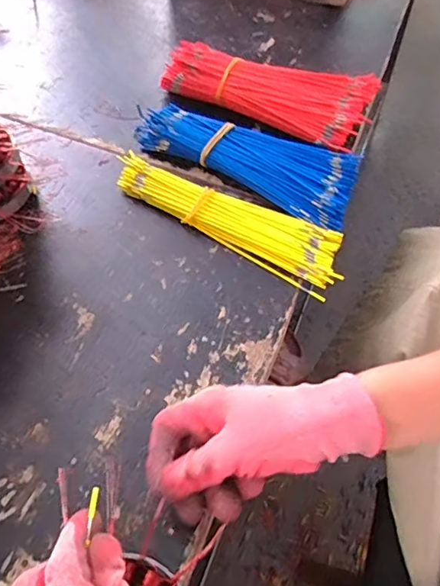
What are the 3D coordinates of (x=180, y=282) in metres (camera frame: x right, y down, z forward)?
(-0.036, -0.011, 0.474)

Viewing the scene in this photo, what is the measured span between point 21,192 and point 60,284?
108 mm

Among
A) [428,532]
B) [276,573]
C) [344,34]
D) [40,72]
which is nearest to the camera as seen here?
[428,532]

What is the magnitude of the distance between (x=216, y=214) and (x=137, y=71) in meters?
0.288

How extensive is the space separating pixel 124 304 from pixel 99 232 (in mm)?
88

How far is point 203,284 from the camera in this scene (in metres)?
0.473

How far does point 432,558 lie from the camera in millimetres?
475

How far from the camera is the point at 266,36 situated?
695mm

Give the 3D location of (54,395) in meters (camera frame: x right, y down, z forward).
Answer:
(-0.129, 0.079, 0.421)

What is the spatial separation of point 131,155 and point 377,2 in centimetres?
51.5

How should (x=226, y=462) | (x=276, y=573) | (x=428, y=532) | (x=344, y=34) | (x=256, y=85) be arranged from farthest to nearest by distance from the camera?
(x=276, y=573), (x=344, y=34), (x=256, y=85), (x=428, y=532), (x=226, y=462)

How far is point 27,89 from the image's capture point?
0.619 m

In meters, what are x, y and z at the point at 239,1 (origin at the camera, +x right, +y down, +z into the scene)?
(0.030, -0.453, 0.743)

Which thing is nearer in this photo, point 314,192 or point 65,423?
point 65,423

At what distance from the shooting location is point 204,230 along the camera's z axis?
1.642 ft

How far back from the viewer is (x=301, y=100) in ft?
1.828

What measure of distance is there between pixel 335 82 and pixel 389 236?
0.695 meters

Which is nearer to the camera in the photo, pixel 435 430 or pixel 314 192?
pixel 435 430

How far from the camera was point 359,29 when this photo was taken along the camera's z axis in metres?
0.709

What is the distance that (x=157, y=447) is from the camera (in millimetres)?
355

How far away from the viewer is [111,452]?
0.395 metres

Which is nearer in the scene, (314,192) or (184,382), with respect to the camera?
(184,382)

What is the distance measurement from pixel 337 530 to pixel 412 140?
1.039 meters
